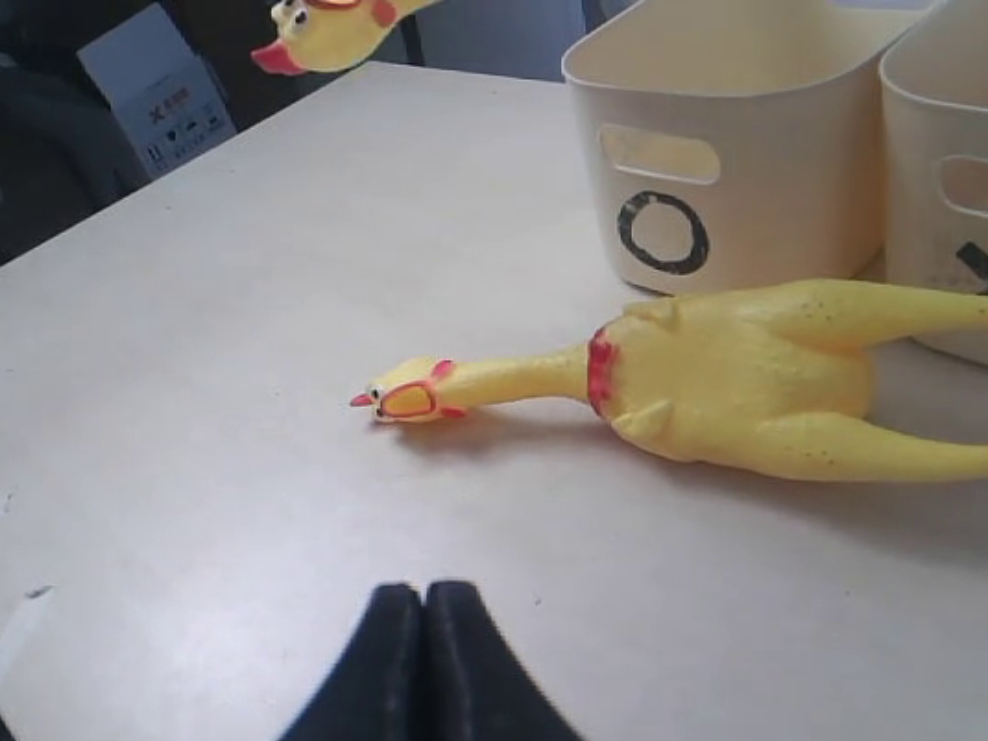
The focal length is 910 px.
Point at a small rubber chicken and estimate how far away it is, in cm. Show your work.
Position in the image: (752, 379)
Endpoints: (684, 296), (684, 461)
Apparent span = 461 - 296 = 165 px
Physical span ≈ 8.3 cm
Distance = focal length · physical span / apparent span = 910 · 8.3 / 165 = 45.8 cm
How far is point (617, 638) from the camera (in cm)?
40.0
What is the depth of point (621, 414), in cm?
46.5
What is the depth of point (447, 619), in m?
0.103
